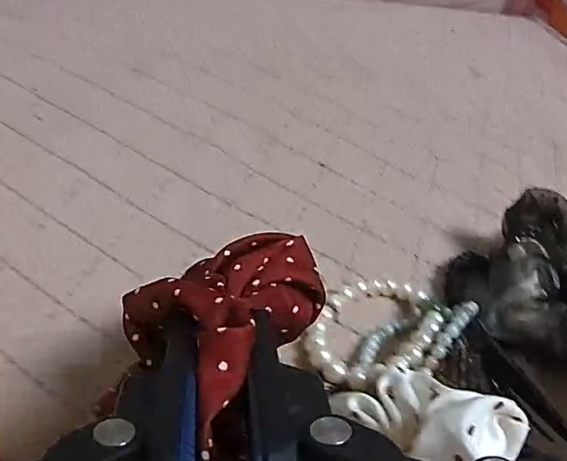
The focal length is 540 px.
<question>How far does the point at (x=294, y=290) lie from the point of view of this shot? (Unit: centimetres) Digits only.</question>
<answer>13.9</answer>
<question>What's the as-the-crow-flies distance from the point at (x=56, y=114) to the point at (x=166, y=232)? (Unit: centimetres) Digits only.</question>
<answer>11.2</answer>
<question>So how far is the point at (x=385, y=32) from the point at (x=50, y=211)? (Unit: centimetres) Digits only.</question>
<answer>38.5</answer>
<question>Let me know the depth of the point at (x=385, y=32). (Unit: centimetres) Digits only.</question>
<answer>49.9</answer>
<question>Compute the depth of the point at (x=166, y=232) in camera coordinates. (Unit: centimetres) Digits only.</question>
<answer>25.3</answer>
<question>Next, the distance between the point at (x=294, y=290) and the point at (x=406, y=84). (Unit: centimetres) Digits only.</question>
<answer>33.5</answer>
